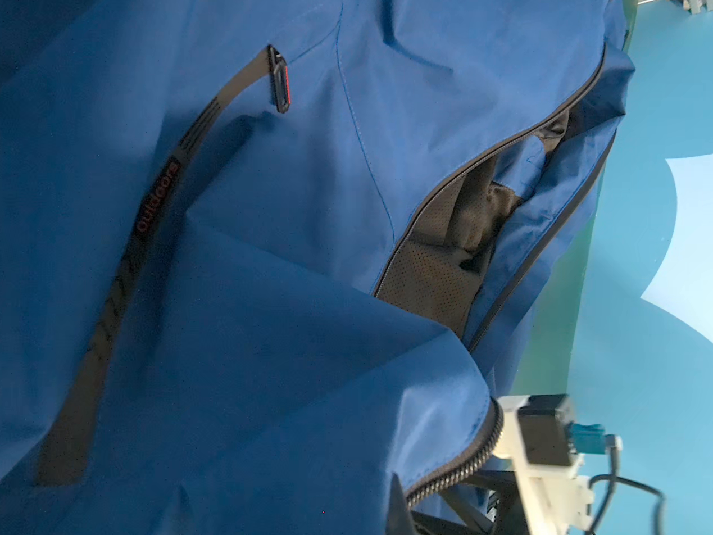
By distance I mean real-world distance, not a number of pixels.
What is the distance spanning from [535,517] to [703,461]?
51.0cm

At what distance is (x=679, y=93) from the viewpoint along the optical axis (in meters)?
0.533

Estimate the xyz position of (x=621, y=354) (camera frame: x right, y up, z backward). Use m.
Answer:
(0.430, -0.132, -0.593)

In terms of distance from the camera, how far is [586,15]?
0.253 metres

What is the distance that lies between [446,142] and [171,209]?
0.175 meters

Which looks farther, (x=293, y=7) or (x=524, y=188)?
(x=524, y=188)

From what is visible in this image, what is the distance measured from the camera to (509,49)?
230mm

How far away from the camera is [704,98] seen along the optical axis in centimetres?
51.2

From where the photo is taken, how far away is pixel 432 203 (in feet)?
0.917

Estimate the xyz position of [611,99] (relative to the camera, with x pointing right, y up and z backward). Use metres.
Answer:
(0.289, 0.178, -0.411)

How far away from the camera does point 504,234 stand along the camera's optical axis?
1.189ft

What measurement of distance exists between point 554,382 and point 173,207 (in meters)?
0.620

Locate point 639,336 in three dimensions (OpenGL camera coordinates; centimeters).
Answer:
(44.7, -10.1, -57.4)

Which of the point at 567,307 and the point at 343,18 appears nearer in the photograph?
the point at 343,18

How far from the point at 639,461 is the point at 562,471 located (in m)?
0.526

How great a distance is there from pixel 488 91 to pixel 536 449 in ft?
0.674

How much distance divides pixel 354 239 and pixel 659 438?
2.060ft

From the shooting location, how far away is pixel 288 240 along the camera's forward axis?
0.203m

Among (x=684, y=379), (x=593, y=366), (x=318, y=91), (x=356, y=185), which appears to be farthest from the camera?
(x=593, y=366)

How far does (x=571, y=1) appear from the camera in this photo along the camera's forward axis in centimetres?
24.0

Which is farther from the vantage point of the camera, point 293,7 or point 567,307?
point 567,307

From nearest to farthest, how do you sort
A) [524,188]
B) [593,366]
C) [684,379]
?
1. [524,188]
2. [684,379]
3. [593,366]

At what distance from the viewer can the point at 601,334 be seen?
2.009 feet
